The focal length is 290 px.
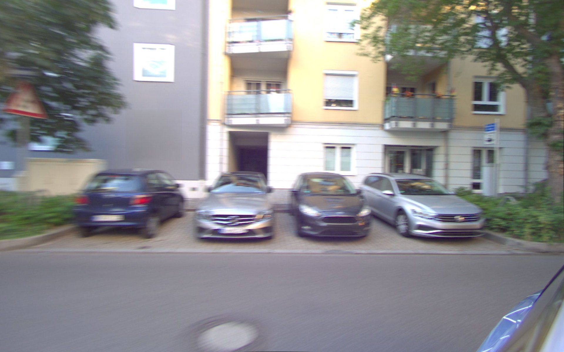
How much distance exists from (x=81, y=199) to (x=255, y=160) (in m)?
24.4

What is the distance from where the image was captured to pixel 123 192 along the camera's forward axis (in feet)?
20.6

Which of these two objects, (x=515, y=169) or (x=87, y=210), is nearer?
(x=87, y=210)

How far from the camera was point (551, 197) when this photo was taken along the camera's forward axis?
707 cm

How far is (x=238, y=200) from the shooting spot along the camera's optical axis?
665 cm

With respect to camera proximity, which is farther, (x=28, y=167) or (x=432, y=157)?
(x=432, y=157)

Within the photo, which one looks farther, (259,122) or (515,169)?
(515,169)

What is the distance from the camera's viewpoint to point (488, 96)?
1306cm

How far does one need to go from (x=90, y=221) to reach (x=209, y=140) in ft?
21.8

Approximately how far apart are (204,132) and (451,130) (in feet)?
35.1

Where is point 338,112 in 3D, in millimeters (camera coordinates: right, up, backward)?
(2590, 2514, -12580)

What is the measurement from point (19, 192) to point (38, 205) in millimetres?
1340

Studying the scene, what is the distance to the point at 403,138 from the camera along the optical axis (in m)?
12.7

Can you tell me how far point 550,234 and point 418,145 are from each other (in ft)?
27.7

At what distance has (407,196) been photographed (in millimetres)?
7348

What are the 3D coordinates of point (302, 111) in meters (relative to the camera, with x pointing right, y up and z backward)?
(1.04, 2.52, -12.49)

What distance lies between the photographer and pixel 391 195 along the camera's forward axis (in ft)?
26.3

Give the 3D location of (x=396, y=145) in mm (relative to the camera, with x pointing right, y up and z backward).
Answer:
(5749, 1268, -14206)

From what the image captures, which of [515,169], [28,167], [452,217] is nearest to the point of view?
[452,217]

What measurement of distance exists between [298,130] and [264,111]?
5.62 feet

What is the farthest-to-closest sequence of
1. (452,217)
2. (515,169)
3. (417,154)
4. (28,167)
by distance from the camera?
(417,154)
(515,169)
(28,167)
(452,217)

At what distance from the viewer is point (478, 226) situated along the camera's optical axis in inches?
253

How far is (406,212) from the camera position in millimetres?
7090
